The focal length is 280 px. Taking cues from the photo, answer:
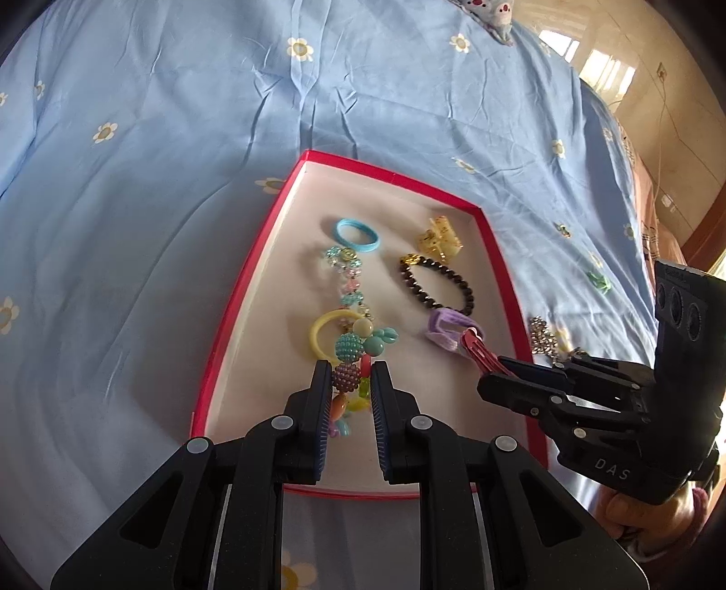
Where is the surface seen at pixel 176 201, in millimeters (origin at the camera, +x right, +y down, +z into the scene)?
(-163, -91, 215)

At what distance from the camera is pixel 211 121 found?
0.990 feet

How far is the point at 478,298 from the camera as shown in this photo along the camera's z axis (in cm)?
23.7

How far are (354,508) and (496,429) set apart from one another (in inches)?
4.43

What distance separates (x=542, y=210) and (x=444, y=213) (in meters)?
0.275

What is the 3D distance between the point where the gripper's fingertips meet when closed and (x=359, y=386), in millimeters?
14

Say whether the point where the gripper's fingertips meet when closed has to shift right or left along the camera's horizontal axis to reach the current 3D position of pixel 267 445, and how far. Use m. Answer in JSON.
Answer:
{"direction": "left", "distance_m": 0.023}

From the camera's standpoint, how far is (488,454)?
0.066m

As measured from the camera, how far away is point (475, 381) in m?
0.184

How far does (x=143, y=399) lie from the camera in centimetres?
11.8

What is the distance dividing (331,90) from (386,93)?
0.097 m

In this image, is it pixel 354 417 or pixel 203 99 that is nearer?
pixel 354 417

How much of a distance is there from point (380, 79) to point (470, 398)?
0.475 meters

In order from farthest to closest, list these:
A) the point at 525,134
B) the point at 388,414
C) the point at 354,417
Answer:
the point at 525,134 → the point at 354,417 → the point at 388,414

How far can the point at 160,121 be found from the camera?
0.909 feet

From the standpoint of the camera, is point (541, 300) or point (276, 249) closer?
point (276, 249)

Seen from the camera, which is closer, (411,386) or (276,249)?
(411,386)

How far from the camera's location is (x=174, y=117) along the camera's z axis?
11.19 inches

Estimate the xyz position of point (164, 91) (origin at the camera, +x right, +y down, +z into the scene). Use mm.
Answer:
(-281, -313, 264)

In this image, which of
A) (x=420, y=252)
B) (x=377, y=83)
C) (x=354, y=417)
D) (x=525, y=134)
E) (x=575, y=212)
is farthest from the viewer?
(x=575, y=212)

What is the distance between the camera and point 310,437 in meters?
0.074

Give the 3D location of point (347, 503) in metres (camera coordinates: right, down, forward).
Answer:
(-0.001, 0.111, 0.122)

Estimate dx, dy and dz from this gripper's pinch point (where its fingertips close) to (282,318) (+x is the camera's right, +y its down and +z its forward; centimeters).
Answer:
(-4.3, -2.2, 4.5)

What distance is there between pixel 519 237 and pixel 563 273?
0.089 m

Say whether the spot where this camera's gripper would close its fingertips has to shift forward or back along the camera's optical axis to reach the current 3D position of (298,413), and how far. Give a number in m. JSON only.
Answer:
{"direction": "back", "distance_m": 0.044}

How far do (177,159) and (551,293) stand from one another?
479 millimetres

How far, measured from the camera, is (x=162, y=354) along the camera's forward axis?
0.442ft
